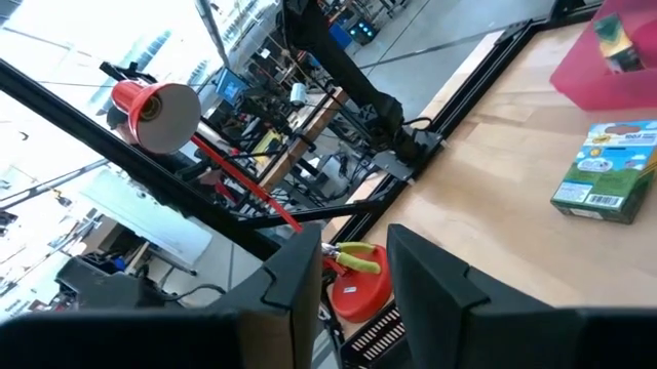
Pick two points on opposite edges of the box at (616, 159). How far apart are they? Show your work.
Real size ≈ 12.0 cm
Edges: (588, 216), (636, 122)
Size in the image = √((636 - 588)² + (216 - 122)²) = 106 px
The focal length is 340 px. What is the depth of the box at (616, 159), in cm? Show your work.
Distance = focal length × real size / size in the image = 340 × 12.0 / 106 = 38.5 cm
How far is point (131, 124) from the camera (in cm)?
50.6
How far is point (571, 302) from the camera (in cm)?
33.9
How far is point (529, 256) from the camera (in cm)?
40.6
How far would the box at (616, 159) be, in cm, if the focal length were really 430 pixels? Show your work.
Distance = focal length × real size / size in the image = 430 × 12.0 / 106 = 48.7 cm
